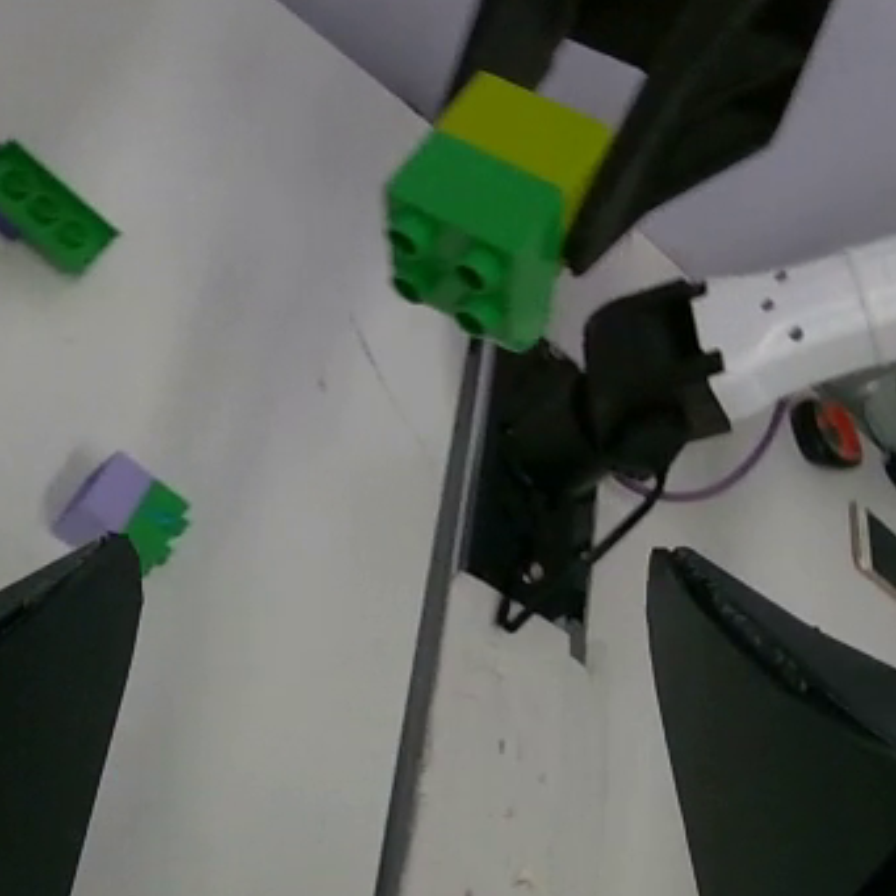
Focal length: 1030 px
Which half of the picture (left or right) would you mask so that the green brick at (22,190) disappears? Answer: left
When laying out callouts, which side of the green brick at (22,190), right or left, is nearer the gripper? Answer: right
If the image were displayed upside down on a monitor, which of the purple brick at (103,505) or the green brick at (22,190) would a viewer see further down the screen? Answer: the green brick
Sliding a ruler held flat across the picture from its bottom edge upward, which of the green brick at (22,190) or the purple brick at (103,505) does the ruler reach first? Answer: the purple brick
